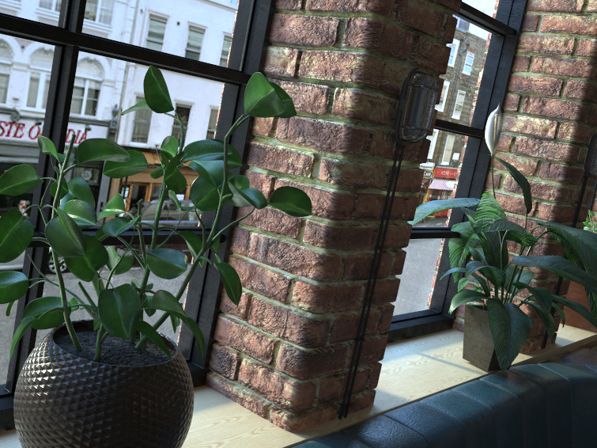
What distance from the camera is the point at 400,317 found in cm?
230

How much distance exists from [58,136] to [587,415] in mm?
1822

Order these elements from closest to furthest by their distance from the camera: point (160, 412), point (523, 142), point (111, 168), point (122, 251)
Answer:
point (160, 412)
point (111, 168)
point (122, 251)
point (523, 142)

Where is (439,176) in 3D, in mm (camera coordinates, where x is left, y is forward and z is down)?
(-442, 2271, -150)

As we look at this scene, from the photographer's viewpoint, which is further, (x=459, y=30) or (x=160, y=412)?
(x=459, y=30)

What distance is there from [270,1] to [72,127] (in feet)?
1.66

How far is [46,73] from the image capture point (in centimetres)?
111

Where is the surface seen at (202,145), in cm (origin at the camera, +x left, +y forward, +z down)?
(15, 105, -12)

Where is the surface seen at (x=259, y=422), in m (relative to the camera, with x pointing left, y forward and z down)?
(0.08, 1.43, 0.40)

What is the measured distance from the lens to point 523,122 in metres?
2.37

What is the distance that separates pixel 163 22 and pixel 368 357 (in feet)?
2.75

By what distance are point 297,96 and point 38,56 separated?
1.71 feet

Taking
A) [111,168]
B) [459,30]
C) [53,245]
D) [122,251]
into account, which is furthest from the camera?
[459,30]

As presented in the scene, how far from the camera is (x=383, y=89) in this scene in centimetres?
138

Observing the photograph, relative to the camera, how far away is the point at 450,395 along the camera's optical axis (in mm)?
1822

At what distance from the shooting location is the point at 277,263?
1.42 metres

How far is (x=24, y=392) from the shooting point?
100 centimetres

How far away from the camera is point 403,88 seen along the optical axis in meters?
1.40

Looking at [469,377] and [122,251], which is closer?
[122,251]

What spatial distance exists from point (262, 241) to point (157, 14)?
0.50m

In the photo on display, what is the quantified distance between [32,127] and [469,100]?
1.56m

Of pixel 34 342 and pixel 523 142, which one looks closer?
pixel 34 342

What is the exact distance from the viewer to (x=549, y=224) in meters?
1.89
